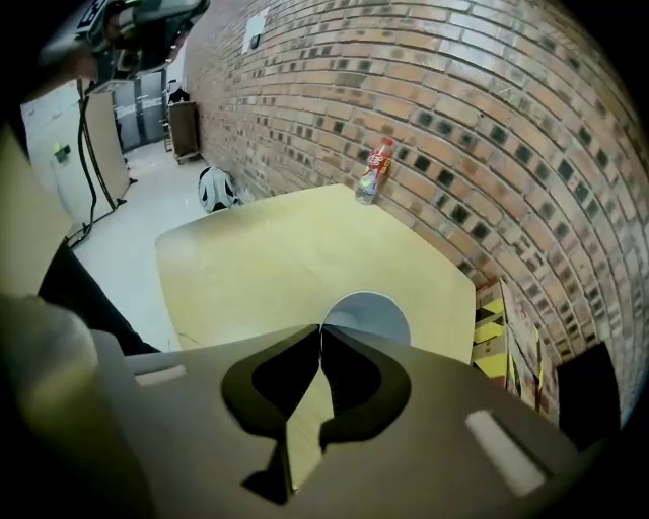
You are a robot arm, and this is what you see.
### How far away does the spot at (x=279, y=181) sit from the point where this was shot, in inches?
About 32 inches.

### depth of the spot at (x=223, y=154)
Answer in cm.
About 122 centimeters.

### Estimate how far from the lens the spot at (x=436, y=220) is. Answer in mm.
About 382 millimeters.

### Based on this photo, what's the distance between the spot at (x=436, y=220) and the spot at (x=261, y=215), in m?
About 0.47 meters.

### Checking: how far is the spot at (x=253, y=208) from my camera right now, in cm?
About 33 centimeters.

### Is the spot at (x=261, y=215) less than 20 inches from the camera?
Yes.

